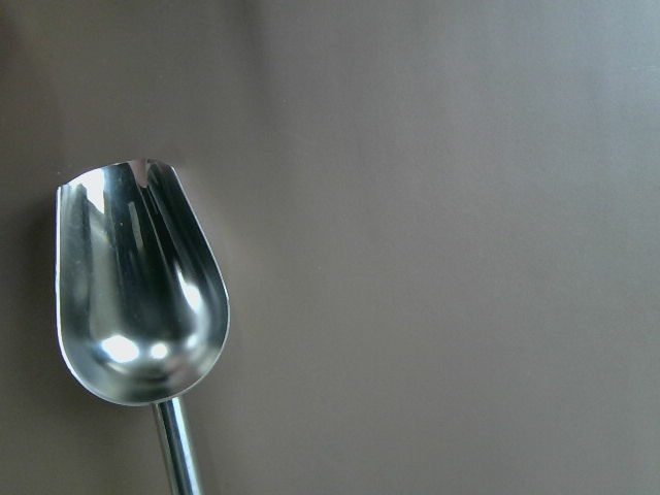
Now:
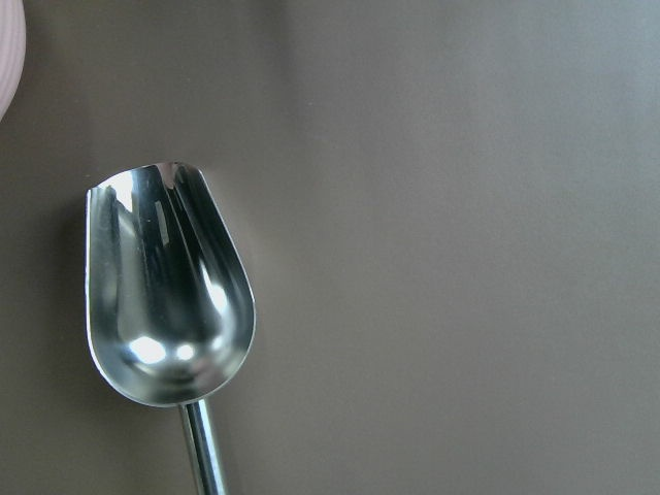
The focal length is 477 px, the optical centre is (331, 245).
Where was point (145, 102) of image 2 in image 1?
[117, 99]
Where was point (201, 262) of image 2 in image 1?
[175, 261]
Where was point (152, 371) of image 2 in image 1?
[124, 370]
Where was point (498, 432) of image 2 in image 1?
[474, 427]
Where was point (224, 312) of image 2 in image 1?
[198, 311]
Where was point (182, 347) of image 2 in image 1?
[155, 345]
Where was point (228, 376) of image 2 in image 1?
[202, 374]
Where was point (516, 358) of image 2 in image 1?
[491, 353]
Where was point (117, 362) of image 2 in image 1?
[88, 361]
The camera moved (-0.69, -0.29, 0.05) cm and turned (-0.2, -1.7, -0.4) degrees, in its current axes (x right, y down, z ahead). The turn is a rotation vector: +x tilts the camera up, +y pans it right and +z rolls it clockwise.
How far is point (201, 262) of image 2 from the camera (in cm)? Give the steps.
Same point in image 1: (175, 261)
Lens distortion: small
Corrected for the turn = (175, 261) rotated by (0.2, 1.7, 0.4) degrees = (190, 258)
Parallax in x = 190 - 201 = -11 px
Pixels from centre = 190 - 331 = -141 px
Depth = (focal length * move right - pixels from centre * move ahead) / parallax = (477 * (-0.69) - (-141) * 0.05) / (-11) = (-329.13 - (-7.05)) / (-11) = -322.08 / (-11) = 29.3 cm
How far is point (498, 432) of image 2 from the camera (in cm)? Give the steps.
Same point in image 1: (474, 427)
Lens distortion: small
Corrected for the turn = (474, 427) rotated by (0.2, 1.7, 0.4) degrees = (488, 428)
Parallax in x = 488 - 498 = -10 px
Pixels from centre = 488 - 331 = 157 px
Depth = (focal length * move right - pixels from centre * move ahead) / parallax = (477 * (-0.69) - 157 * 0.05) / (-10) = (-329.13 - 7.85) / (-10) = -336.98 / (-10) = 33.7 cm
